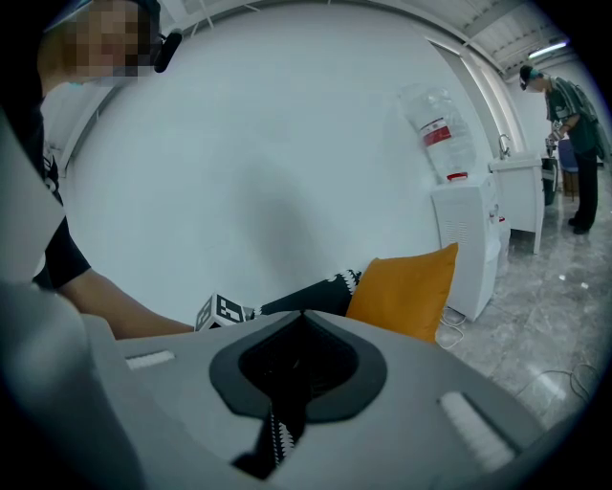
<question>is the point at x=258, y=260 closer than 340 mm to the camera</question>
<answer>No</answer>
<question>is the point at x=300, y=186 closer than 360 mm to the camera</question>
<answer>No</answer>
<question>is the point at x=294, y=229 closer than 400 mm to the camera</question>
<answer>No</answer>
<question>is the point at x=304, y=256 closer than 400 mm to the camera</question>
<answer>No</answer>
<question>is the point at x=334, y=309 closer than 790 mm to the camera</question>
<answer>Yes</answer>
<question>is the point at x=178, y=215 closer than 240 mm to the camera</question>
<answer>No</answer>
